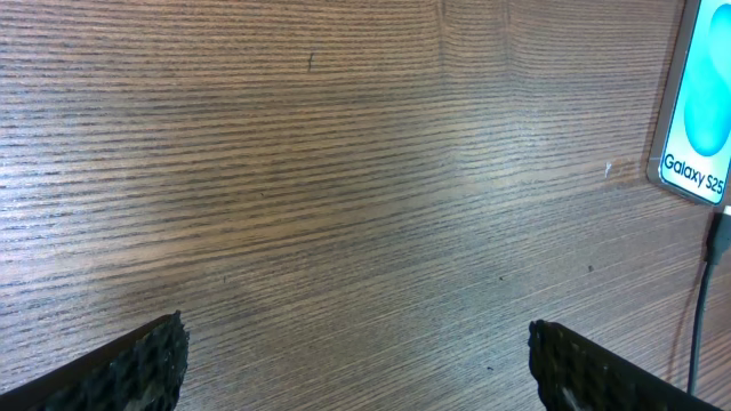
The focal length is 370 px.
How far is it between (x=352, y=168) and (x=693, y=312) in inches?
10.42

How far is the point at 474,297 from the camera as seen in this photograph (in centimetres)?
17.1

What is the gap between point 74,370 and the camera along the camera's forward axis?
6.3cm

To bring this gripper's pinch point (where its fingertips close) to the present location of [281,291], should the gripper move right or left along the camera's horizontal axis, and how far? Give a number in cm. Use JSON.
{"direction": "left", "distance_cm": 3.0}

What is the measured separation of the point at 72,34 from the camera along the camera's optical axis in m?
0.106

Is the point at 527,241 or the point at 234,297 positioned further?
the point at 527,241

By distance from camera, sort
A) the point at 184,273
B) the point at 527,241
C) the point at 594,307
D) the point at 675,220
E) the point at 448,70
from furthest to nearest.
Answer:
1. the point at 675,220
2. the point at 594,307
3. the point at 527,241
4. the point at 448,70
5. the point at 184,273

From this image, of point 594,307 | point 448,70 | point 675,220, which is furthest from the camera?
point 675,220

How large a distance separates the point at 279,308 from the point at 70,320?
6.2 cm

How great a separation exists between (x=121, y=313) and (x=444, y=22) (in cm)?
16.2

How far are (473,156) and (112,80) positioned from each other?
0.450ft

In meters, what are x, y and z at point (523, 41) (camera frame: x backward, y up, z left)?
(-0.174, 0.078, -0.074)

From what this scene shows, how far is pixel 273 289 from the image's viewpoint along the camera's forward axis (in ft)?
0.438

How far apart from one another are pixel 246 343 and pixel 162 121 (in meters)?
0.080

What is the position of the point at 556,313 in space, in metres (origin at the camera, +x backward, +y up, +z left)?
(-0.194, -0.056, -0.101)

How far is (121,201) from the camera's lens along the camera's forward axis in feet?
0.371

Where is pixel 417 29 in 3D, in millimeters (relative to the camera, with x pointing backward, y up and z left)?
(-150, 73, -21)

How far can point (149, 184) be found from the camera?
116mm

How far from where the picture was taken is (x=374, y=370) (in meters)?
0.152

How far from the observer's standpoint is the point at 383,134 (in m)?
0.147

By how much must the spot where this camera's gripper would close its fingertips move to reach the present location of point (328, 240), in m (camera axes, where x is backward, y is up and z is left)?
(-0.046, 0.021, 0.013)

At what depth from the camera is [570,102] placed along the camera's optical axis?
0.618 feet

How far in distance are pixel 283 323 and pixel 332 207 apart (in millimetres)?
47

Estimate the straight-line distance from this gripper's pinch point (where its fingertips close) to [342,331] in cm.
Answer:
5.3

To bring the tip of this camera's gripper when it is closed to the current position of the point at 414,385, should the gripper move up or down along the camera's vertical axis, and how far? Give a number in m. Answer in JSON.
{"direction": "down", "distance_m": 0.044}

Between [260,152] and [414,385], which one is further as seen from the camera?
[414,385]

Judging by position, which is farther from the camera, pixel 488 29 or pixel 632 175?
pixel 632 175
